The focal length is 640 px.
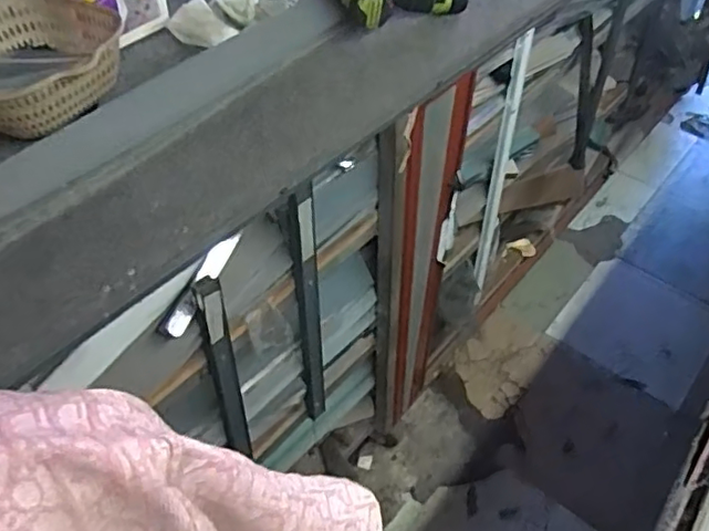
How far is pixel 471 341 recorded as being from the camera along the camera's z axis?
1.753 metres

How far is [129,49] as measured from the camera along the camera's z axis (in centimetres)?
86.0

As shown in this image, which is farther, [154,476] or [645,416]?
[645,416]

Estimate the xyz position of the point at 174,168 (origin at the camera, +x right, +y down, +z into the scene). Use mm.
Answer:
(-187, -103, 702)

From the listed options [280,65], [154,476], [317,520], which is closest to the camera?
[154,476]

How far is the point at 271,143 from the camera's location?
73.6 centimetres

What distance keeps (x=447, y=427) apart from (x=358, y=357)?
1.758 ft

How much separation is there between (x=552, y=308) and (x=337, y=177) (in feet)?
4.034

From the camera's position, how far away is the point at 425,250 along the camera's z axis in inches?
45.70

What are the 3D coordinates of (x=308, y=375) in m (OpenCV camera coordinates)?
(-0.070, 0.176, 1.053)

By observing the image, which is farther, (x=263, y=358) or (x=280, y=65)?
(x=263, y=358)

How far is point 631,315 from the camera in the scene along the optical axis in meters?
1.877

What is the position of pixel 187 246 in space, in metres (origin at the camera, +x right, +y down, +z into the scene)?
(-0.155, -0.019, 0.628)

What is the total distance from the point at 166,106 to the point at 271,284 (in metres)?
0.260

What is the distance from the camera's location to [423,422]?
1.652 meters

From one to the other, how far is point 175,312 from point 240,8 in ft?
1.376

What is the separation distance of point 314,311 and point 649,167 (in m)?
1.858

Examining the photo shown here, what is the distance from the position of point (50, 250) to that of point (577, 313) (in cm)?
160.3

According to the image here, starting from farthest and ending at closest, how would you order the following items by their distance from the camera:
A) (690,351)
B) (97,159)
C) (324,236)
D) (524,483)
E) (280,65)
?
1. (690,351)
2. (524,483)
3. (324,236)
4. (280,65)
5. (97,159)

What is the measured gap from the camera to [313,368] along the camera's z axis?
1.048 m

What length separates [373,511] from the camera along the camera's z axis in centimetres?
35.3

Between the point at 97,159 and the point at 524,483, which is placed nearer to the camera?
the point at 97,159

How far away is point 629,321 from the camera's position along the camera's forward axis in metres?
1.860
